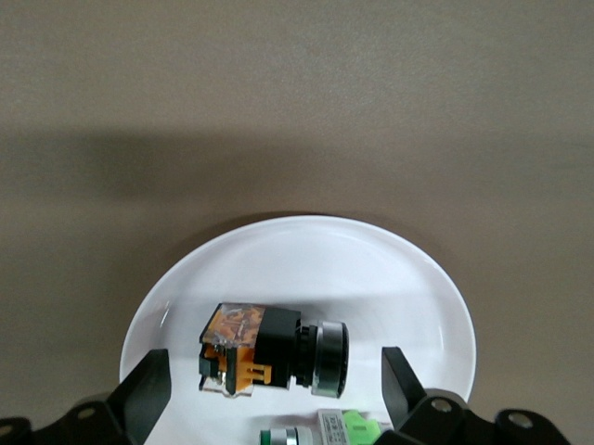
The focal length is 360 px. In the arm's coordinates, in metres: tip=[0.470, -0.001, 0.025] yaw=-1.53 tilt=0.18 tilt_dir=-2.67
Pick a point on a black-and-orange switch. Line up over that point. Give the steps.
Black-and-orange switch: pixel (269, 349)
Where the gripper would land: (275, 354)
Offset right in the image ≈ -0.003 m
Offset up in the image ≈ 0.008 m
Image right, in the arm's axes = (cos(yaw), sin(yaw)) = (cos(-1.53), sin(-1.53)) = (0.041, -0.999)
Image up, in the arm's axes = (-sin(yaw), cos(yaw)) = (0.999, 0.041)
Move = offset right * image right + offset up * image up = -0.003 * (0.041, -0.999) + 0.008 * (0.999, 0.041) = (0.008, 0.003) m
New position = tip + move = (0.470, -0.001) + (0.008, 0.003) = (0.478, 0.002) m
Length of the move = sqrt(0.008^2 + 0.003^2) = 0.009 m
Lined up to begin with (within 0.02 m)? 0.009 < 0.02, so yes
